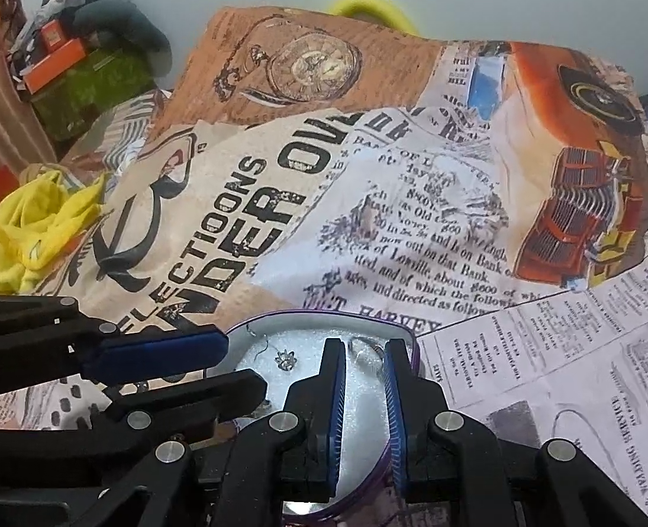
**Question:** Which is nearer in depth, the point at (197, 421) or the point at (171, 99)? Answer in a sentence.
**Answer:** Of the point at (197, 421) and the point at (171, 99), the one in front from the camera's view is the point at (197, 421).

**Question:** Distance of the point at (232, 215) from the lens? Give it in m. Round it. Answer in a sentence.
**Answer:** Relative to the camera, the point at (232, 215) sits at a depth of 0.26 m.

**Question:** the depth at the point at (108, 446)? Give it in m. Round it. Answer in a sentence.
**Answer:** Seen from the camera, the point at (108, 446) lies at a depth of 0.07 m.

**Question:** Nearer to camera: the point at (296, 156), or the point at (156, 350)? Answer in a sentence.
**Answer:** Looking at the point at (296, 156) and the point at (156, 350), what sits nearer the lens is the point at (156, 350).

**Question:** Find the depth of the point at (502, 292). Give it in m. Round it. Answer in a sentence.
**Answer:** From where the picture was taken, the point at (502, 292) is about 0.20 m away.

**Question:** Using depth, how far is the point at (156, 350) from the point at (108, 446)? Give it in m. Round it. Answer in a sentence.
**Answer:** Between the point at (156, 350) and the point at (108, 446), the distance is 0.05 m.

**Question:** need distance the point at (171, 99) to the point at (296, 156)
Give it in m. Round it. Answer in a sentence.
**Answer:** distance from the point at (171, 99) to the point at (296, 156) is roughly 0.38 m

**Question:** Please compute the straight-line distance between the point at (232, 215) and the point at (502, 292). Give it in m. Round it. Answer in a sentence.
**Answer:** The segment joining the point at (232, 215) and the point at (502, 292) has a length of 0.19 m.

